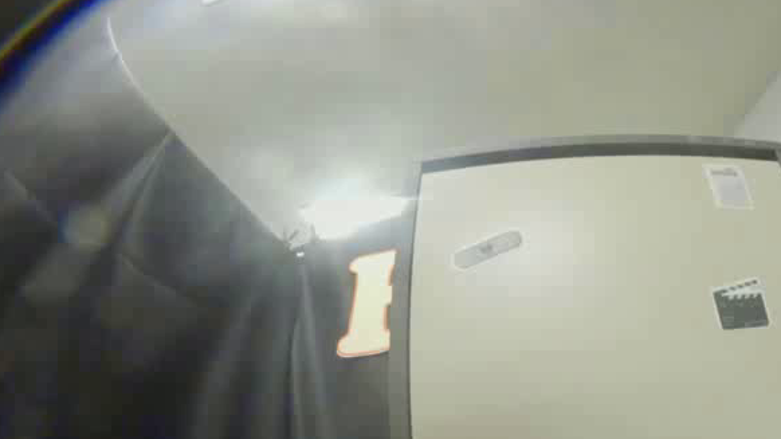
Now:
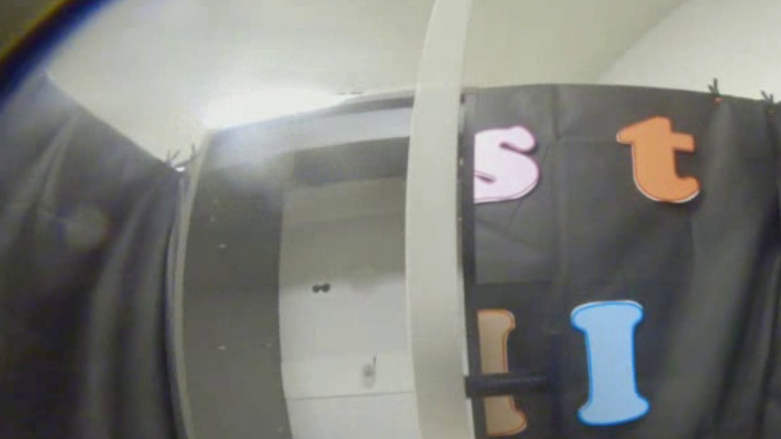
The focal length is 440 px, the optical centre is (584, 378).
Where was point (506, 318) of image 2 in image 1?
hidden
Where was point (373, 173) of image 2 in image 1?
hidden
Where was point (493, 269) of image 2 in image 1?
hidden
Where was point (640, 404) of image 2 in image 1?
out of view
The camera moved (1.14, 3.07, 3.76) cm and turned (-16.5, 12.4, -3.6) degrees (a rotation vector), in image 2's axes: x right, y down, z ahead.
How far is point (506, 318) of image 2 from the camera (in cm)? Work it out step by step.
Same point in image 1: hidden, so can't triangulate
Estimated depth ~ 89.5 cm
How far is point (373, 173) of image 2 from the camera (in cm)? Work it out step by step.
Same point in image 1: hidden, so can't triangulate
Estimated depth ~ 61.8 cm
